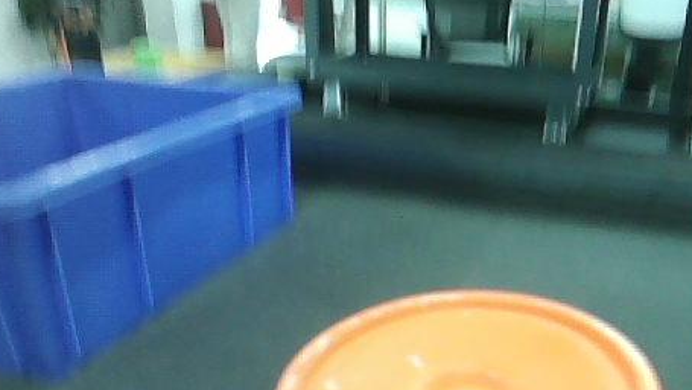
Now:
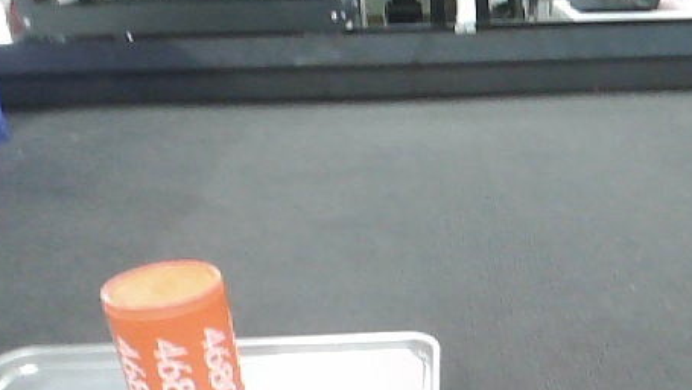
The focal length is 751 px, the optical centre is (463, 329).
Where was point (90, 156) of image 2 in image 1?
[356, 256]
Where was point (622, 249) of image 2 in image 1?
out of view
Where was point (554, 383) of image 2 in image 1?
out of view
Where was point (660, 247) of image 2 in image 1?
out of view
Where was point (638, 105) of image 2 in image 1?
out of view
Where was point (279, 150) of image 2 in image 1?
[512, 278]
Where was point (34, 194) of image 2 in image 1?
[311, 297]
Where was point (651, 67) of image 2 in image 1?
out of view
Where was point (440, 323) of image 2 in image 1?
out of view
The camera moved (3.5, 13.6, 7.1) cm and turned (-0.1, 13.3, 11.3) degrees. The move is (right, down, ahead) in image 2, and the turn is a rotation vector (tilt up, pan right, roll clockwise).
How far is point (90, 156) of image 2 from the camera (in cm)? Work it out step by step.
In image 1: (356, 256)
Lens distortion: small
Without the rotation = (356, 256) rotated by (0.1, -13.3, -11.3) degrees = (156, 292)
Parallax in y = 292 - 156 = 136 px
Pixels from centre = 292 - 329 = -37 px
Depth = (focal length * move down - pixels from centre * move ahead) / parallax = (751 * 13.6 - (-37) * 7.1) / 136 = (10213.6 - (-262.7)) / 136 = 10476.3 / 136 = 77.0 cm
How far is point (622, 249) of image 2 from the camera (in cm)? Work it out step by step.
In image 1: out of view, so can't triangulate
Depth ~ 53.3 cm
